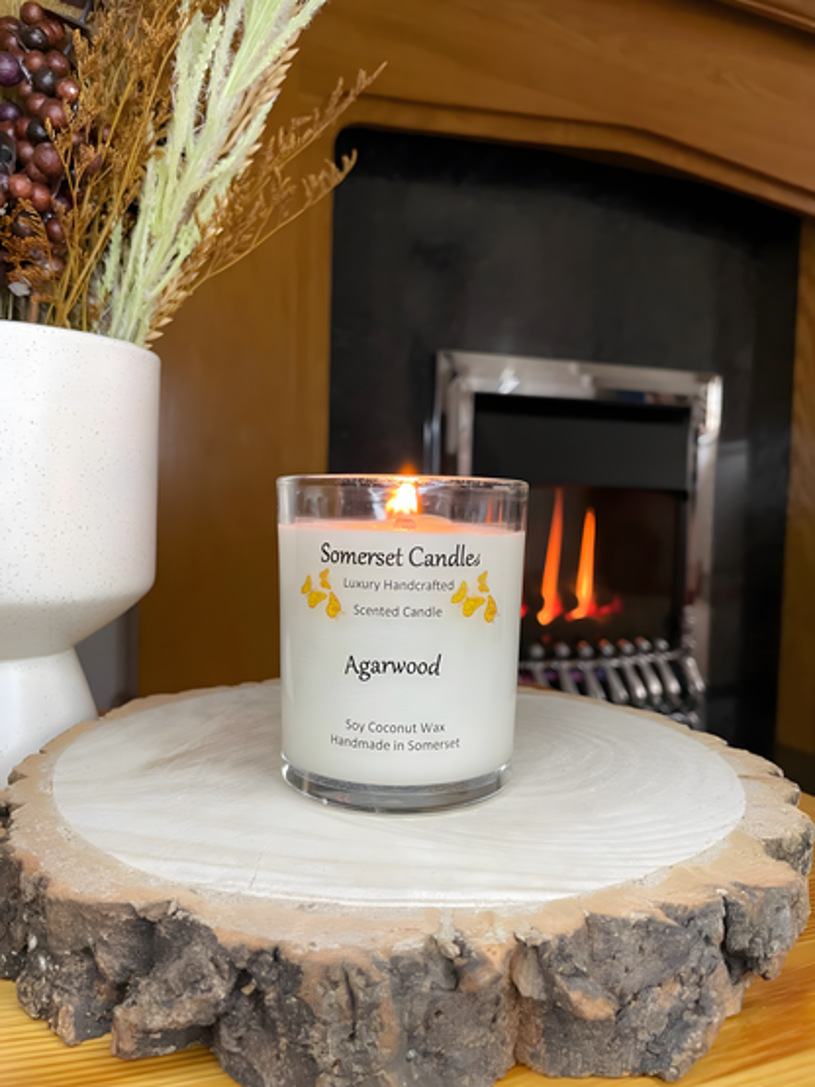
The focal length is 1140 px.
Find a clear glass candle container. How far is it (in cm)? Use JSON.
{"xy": [400, 637], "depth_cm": 33.5}
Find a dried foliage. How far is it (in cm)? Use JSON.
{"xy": [259, 204], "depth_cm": 37.6}
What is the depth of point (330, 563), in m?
0.337
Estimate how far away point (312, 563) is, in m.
0.340
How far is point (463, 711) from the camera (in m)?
0.339
